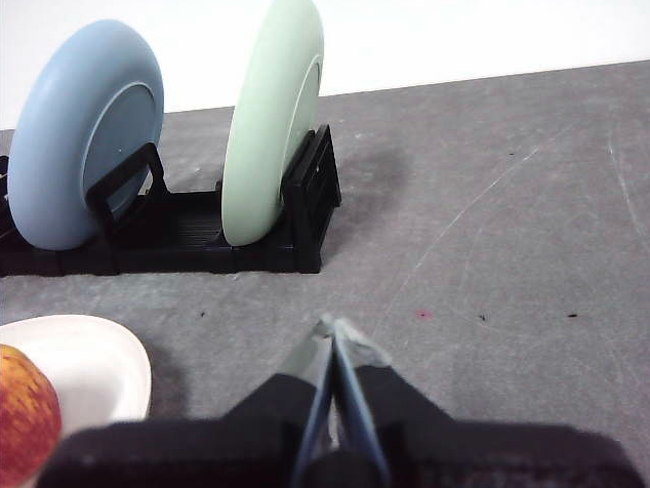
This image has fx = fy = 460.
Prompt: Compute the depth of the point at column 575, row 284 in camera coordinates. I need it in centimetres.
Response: 30.3

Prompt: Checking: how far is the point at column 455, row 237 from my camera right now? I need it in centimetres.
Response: 36.9

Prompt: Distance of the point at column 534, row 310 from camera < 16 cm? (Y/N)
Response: N

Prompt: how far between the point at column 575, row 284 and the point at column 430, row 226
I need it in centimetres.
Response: 12.2

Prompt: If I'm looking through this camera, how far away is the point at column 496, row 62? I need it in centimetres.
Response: 69.6

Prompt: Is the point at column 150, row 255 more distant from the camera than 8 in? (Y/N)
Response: Y

